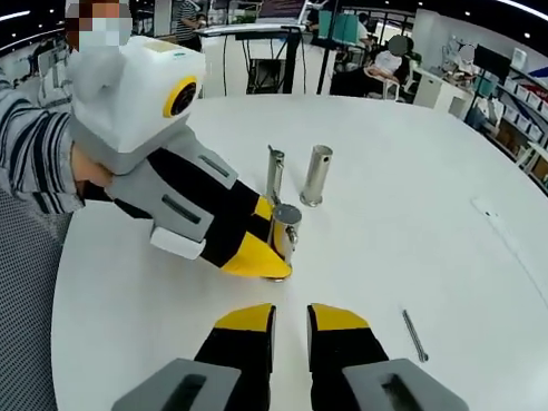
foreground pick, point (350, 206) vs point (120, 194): Point (120, 194)
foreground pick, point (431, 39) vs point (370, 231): Point (370, 231)
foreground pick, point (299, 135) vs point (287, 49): Point (299, 135)
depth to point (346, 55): 213.4 centimetres
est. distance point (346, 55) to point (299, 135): 246.3 centimetres
